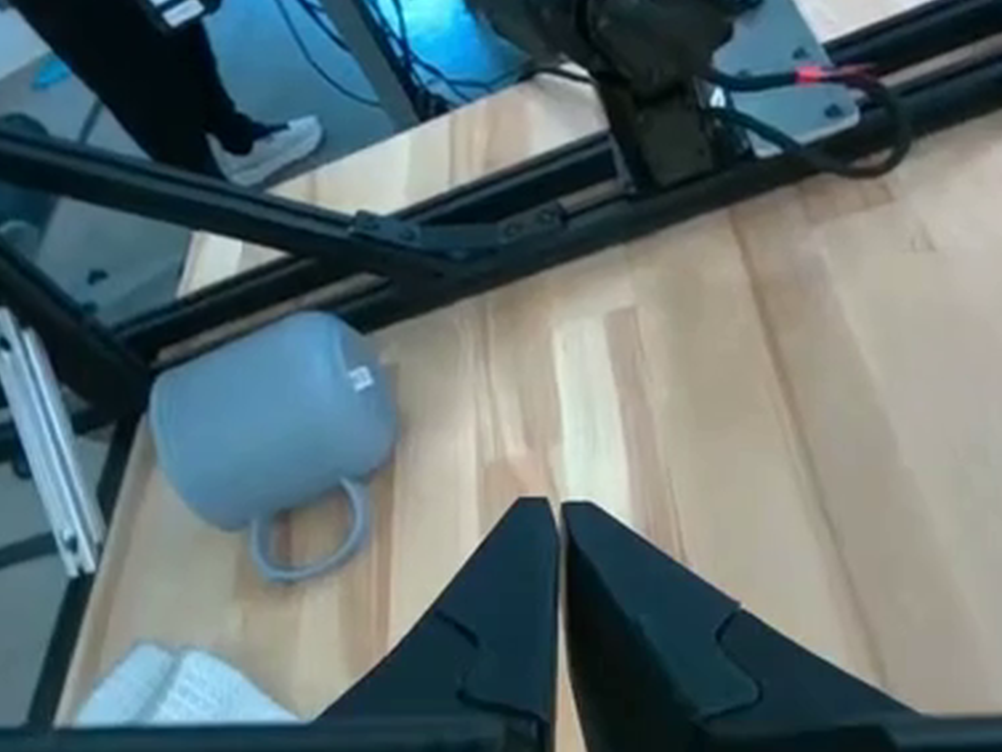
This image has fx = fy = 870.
### What's the blue-grey handled mug at pixel (269, 407)'s width?
1) 1.2 inches
2) 0.6 inches
3) 4.1 inches
4) 2.2 inches
3

### In this picture, how far from the camera is the blue-grey handled mug at pixel (269, 407)?
1) 26.4 inches
2) 4.8 inches
3) 8.5 inches
4) 14.9 inches
4

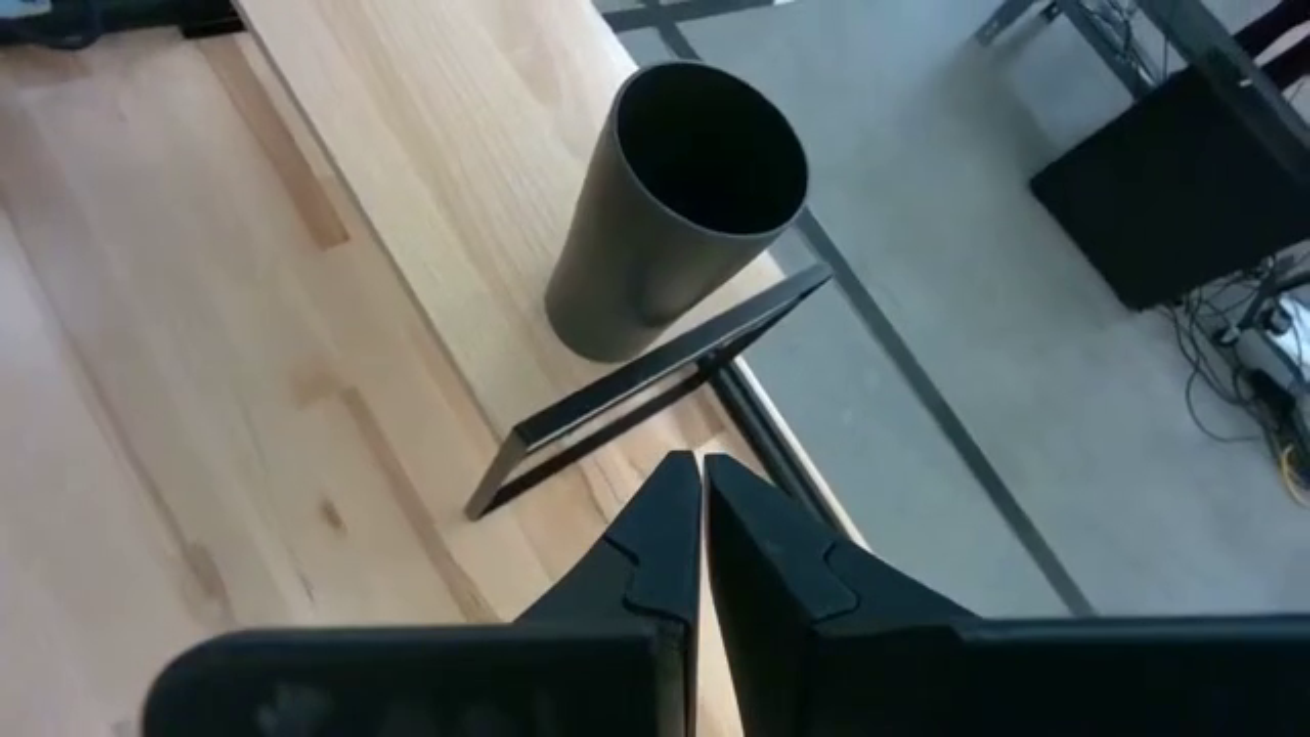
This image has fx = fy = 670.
### What's the black cup at pixel (699, 172)'s width?
1) 1.4 inches
2) 2.6 inches
2

### In this picture, how far from the camera is the black cup at pixel (699, 172)?
1) 23.0 inches
2) 5.1 inches
3) 10.8 inches
3

